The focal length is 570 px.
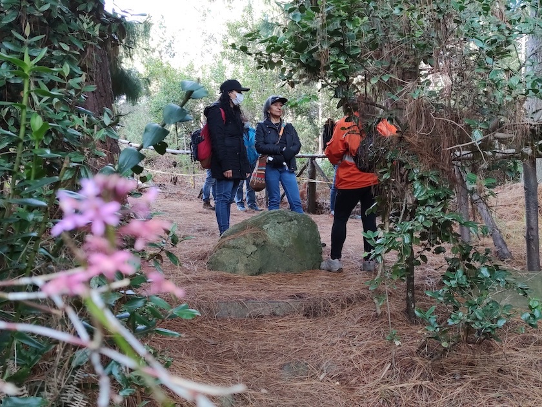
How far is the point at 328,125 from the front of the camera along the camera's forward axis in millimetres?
5642

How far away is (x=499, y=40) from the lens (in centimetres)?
307

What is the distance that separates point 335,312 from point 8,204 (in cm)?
271

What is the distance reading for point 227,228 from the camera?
553cm

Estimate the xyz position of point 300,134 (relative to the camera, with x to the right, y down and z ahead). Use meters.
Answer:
(0.91, -2.16, 17.87)

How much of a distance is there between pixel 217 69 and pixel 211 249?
15.3 metres

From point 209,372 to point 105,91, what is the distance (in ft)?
5.79

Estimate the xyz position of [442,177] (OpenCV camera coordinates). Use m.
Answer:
(0.95, -0.14, 3.21)

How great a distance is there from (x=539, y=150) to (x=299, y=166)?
1096 cm

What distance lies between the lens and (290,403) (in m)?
2.78

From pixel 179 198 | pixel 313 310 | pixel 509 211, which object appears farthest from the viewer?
pixel 179 198

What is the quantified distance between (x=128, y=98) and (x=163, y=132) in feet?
14.4

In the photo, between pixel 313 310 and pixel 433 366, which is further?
pixel 313 310

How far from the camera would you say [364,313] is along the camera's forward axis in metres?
3.76

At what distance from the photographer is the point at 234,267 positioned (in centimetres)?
474

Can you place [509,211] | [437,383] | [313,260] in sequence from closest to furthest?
1. [437,383]
2. [313,260]
3. [509,211]

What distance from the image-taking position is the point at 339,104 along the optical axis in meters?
3.45

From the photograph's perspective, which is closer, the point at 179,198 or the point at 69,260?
the point at 69,260

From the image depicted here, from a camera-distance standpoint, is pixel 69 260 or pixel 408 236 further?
pixel 408 236

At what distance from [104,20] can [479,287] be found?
249 centimetres

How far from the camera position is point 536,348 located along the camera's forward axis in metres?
3.29

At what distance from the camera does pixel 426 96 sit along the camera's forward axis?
121 inches

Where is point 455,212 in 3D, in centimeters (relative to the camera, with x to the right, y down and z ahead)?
(104, 5, 327)
